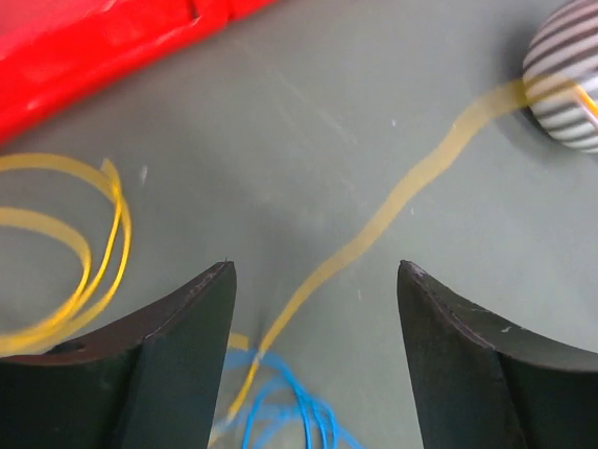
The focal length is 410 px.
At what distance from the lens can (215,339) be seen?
12.4 cm

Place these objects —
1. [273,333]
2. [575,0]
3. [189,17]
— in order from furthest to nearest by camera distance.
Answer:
[575,0]
[273,333]
[189,17]

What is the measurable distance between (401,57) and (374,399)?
19.5 centimetres

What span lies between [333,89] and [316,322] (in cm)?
12.6

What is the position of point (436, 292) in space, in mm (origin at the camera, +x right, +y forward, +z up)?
(37, 109, -18)

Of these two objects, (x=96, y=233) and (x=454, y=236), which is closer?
(x=96, y=233)

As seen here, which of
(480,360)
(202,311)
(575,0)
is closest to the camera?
(480,360)

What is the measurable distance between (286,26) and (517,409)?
0.706ft

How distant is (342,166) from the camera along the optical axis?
22.1cm

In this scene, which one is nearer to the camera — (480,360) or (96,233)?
(480,360)

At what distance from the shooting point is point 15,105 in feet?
0.479

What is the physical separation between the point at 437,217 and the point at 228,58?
0.145 metres

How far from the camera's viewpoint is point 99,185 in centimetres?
18.2

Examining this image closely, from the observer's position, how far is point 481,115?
0.257 meters

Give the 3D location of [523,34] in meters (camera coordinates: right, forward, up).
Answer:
(0.159, 0.279, 0.134)

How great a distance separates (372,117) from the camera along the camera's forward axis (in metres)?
0.231

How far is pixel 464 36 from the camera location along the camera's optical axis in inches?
10.29

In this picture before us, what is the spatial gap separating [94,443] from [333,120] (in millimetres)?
190

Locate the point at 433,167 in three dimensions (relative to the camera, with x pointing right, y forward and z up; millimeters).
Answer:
(80, 239, 34)

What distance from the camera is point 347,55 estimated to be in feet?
0.759

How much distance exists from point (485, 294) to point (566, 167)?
116mm

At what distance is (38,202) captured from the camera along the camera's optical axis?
0.571 ft

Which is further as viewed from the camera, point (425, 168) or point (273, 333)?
point (425, 168)
